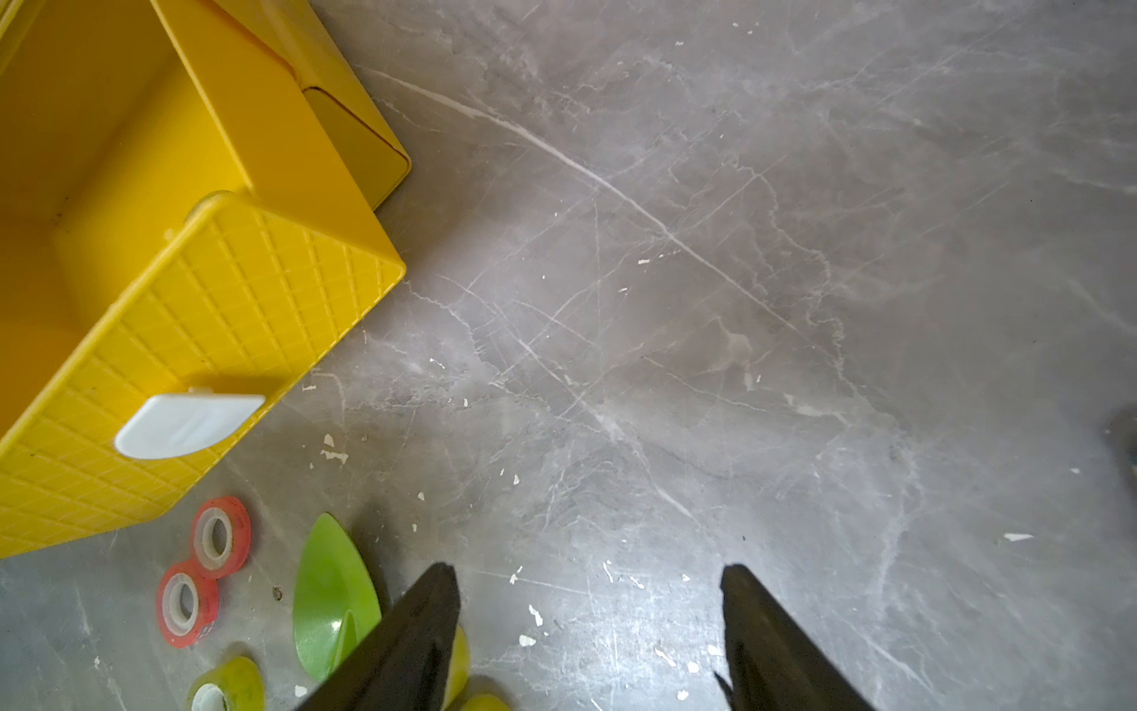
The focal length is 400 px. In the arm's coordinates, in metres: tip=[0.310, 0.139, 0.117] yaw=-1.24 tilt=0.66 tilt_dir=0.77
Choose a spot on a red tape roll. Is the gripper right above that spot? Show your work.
Red tape roll: pixel (222, 512)
Spot straight below the gripper: (652, 494)
Offset right in the picture ≈ -0.305 m
Offset up in the picture ≈ -0.031 m
Picture right, in the arm's axes = (cos(yaw), sin(yaw)) = (cos(-1.24), sin(-1.24)) = (0.325, -0.946)
Picture up, in the arm's axes = (-sin(yaw), cos(yaw)) = (0.946, 0.325)
Move = offset right × picture right + offset up × picture up = -0.305 × (0.325, -0.946) + (-0.031) × (0.946, 0.325) = (-0.128, 0.278) m
New position = tip + move = (0.310, 0.139) + (-0.128, 0.278) = (0.182, 0.417) m
Length of the move = √((-0.128)² + 0.278²) = 0.306 m
Lined up (within 0.02 m)? 0.306 ≥ 0.02, so no
